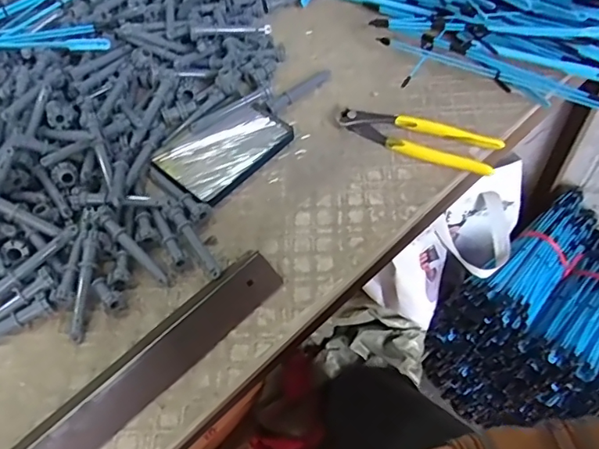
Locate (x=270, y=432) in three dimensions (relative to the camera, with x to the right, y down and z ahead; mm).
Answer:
(-60, 437, 1079)

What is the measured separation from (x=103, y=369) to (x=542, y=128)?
0.778 meters

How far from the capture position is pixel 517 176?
817mm

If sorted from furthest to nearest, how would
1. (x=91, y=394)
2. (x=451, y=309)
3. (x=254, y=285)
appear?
(x=451, y=309), (x=254, y=285), (x=91, y=394)

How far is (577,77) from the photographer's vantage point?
0.501m

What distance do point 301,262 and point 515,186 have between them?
0.506 metres

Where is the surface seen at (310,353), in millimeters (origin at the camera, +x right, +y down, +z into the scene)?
(24, 275, 1094)

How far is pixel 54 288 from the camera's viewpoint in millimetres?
443

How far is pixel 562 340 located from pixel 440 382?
36.0 cm

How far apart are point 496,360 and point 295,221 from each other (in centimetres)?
56.8

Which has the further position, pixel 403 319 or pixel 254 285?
pixel 403 319

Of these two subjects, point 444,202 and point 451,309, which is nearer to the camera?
point 444,202

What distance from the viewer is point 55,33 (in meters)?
0.591

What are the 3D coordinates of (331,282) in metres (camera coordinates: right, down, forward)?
(0.028, 0.050, 0.446)

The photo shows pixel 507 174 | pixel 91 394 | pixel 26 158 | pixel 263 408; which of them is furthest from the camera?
pixel 263 408

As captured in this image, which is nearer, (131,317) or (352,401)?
(131,317)

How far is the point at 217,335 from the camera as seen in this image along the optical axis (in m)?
0.426

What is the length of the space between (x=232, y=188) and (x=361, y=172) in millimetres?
131

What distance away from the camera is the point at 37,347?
43.6cm

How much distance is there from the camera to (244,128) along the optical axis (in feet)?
1.839

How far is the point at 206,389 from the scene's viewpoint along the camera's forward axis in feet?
1.325

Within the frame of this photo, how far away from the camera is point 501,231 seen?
784mm

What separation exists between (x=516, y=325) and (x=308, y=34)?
524 mm
